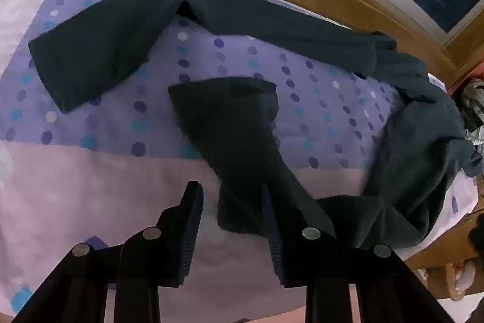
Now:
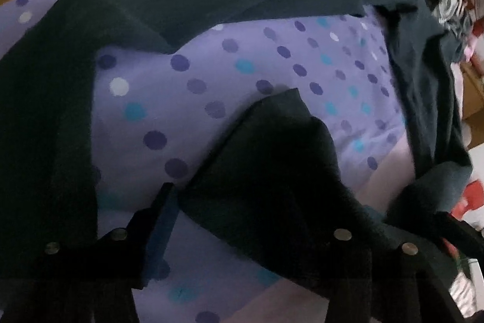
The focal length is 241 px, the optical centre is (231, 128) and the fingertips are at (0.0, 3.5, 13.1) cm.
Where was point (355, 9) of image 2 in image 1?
[361, 70]
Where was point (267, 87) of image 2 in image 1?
[258, 77]
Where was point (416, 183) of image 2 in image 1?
[347, 196]
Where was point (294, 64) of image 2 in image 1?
[288, 79]
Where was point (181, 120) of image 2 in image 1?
[201, 64]
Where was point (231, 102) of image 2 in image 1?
[232, 72]
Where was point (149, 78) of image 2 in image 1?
[199, 40]
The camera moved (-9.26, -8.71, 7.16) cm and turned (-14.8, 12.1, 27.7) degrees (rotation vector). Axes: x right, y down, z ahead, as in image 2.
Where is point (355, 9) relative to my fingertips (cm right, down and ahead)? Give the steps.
In image 1: (361, 70)
Lens distortion: too large to triangulate
Depth by eye ≈ 24.8 cm
Right of the camera ≈ 15.6 cm
Down from the camera ≈ -15.0 cm
From the fingertips = (right, down, depth) - fingertips = (15.6, -15.0, 24.8) - (0.0, 3.5, 13.1) = (15.6, -18.5, 11.7) cm
Between the fingers? no
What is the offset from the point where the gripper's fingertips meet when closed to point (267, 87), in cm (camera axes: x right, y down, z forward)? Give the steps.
In image 1: (258, 77)
Lens distortion: small
With the camera's turn undone = (258, 77) rotated by (14.8, -12.1, -27.7) degrees = (163, 13)
Disparity in x = 163 - 267 = -104 px
Pixels from centre = 163 - 231 = -68 px
Depth = (focal length * move right - pixels from centre * move ahead) / disparity = (241 * (-9.26) - (-68) * 7.16) / (-104) = (-2231.66 - (-486.88)) / (-104) = -1744.78 / (-104) = 16.8 cm
Right of the camera = (x - centre x) * depth / focal length = (267 - 231) * 16.8 / 241 = 2.5 cm
Down from the camera = (y - centre y) * depth / focal length = (87 - 128) * 16.8 / 241 = -2.9 cm
From the fingertips = (right, down, depth) - fingertips = (2.5, -2.9, 16.8) - (0.0, 3.5, 13.1) = (2.5, -6.4, 3.7) cm
Between the fingers? no
